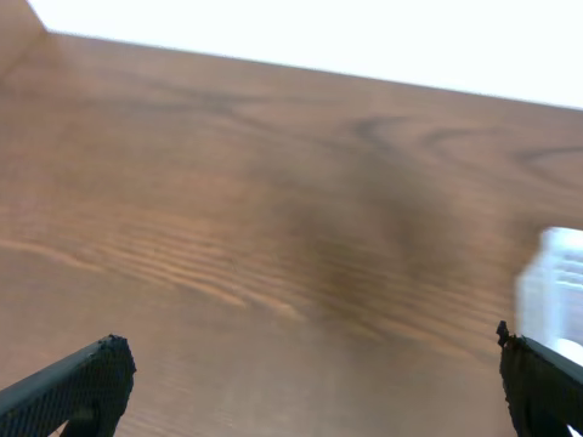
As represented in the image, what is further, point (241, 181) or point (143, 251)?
point (241, 181)

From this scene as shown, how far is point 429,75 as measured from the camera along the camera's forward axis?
0.51 meters

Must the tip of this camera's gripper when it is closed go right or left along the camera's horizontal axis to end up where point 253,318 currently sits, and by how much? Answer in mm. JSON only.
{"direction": "left", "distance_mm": 41}

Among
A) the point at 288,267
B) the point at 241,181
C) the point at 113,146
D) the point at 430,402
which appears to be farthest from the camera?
the point at 113,146

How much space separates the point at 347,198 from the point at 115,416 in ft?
1.25

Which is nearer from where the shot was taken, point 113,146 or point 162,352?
point 162,352

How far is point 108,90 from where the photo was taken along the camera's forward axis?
56.8cm

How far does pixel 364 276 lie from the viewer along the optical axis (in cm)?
40.4

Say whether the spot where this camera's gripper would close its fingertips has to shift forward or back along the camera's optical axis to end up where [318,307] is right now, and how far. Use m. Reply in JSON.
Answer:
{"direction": "forward", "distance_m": 0.296}

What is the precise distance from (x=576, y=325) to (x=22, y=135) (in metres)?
0.68

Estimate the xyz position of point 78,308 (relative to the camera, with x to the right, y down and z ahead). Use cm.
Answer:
(-21.4, 9.1, 40.7)

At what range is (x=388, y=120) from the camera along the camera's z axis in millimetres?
506

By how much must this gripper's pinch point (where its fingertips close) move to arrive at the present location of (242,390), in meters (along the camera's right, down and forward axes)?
(-0.048, 0.122, 0.264)

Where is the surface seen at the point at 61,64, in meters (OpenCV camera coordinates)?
(-0.341, -0.228, 0.600)

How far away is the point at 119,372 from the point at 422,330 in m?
0.33

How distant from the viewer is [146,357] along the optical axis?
37.9 centimetres

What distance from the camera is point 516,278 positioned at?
39.1 centimetres

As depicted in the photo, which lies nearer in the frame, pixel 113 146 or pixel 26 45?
pixel 113 146

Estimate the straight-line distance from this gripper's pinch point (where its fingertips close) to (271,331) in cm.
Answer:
29.8

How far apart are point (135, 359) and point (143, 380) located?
0.02 metres

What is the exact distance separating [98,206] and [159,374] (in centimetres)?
21.1

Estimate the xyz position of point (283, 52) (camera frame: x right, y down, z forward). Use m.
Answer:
(-0.010, -0.232, 0.553)

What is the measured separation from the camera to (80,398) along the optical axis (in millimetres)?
79

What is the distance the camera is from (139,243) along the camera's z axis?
0.44 m

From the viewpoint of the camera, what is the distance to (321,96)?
0.54 metres

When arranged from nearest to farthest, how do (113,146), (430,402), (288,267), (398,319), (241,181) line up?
(430,402)
(398,319)
(288,267)
(241,181)
(113,146)

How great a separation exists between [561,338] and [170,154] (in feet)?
1.55
